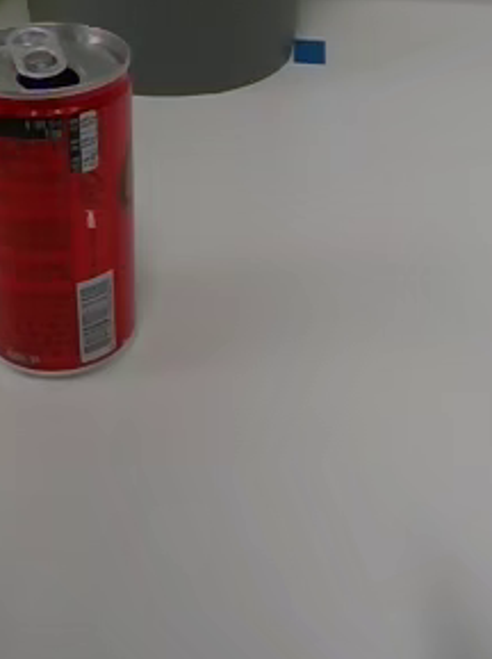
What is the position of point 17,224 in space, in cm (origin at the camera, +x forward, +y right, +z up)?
(25.4, -6.6, 3.0)

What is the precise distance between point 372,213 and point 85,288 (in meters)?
0.157

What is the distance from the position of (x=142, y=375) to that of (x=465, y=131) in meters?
0.241

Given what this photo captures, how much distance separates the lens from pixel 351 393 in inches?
11.75

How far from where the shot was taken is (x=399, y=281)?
34.8cm

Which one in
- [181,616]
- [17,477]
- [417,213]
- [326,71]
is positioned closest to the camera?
[181,616]

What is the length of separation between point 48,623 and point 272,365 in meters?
0.113

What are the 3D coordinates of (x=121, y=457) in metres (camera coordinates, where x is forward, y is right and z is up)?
(0.271, -0.037, -0.037)

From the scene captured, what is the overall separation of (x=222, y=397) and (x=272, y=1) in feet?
0.848

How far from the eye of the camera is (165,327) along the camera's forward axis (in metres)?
0.319

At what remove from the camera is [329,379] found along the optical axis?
302 mm

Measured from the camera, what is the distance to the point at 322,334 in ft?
1.055

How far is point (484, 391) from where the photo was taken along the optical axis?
303 mm

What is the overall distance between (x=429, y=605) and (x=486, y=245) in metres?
0.174

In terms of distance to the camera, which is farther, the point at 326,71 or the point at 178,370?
the point at 326,71

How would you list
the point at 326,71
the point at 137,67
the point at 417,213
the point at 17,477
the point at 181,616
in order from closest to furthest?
the point at 181,616 → the point at 17,477 → the point at 417,213 → the point at 137,67 → the point at 326,71

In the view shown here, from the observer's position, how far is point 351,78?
497mm

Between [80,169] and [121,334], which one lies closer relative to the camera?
[80,169]

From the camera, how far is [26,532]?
9.78 inches

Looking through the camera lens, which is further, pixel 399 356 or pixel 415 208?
pixel 415 208

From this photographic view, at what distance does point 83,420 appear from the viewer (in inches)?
11.09

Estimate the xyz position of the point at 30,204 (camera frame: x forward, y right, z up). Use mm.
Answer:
(250, -61, 36)

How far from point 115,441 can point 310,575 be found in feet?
0.231
